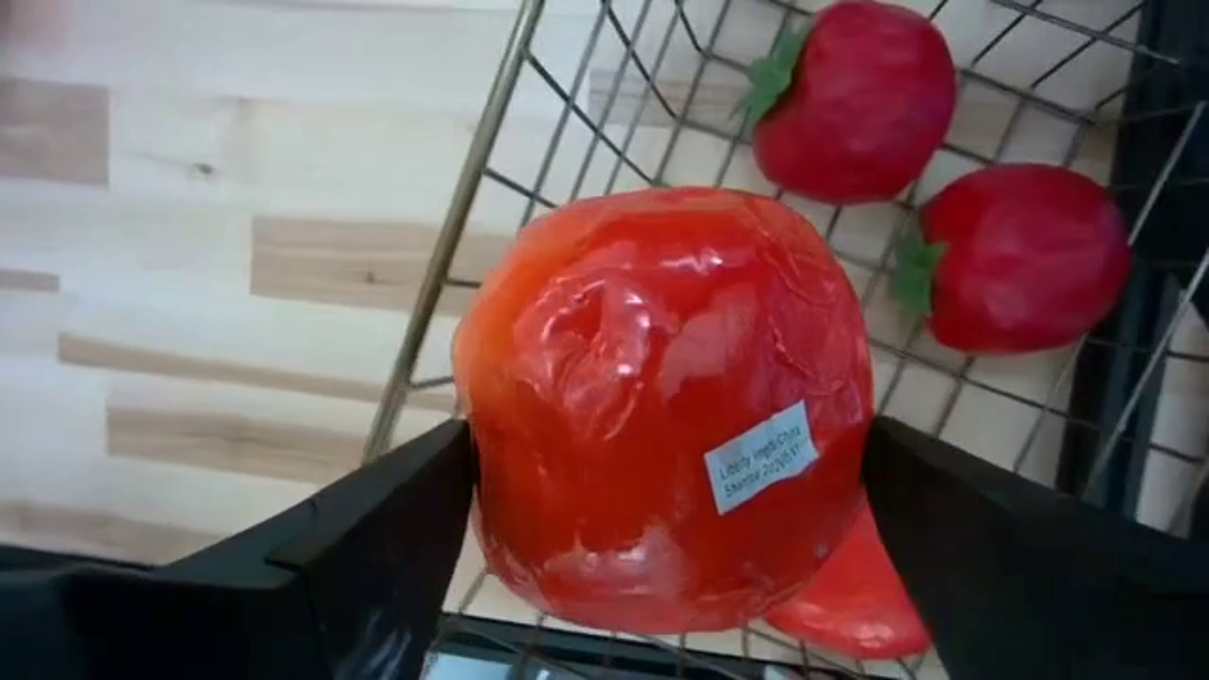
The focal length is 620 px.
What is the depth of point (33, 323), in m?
0.302
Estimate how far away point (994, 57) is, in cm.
24.3
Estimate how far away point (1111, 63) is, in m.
0.238
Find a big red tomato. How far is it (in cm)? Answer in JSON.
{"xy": [662, 407], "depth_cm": 8.8}
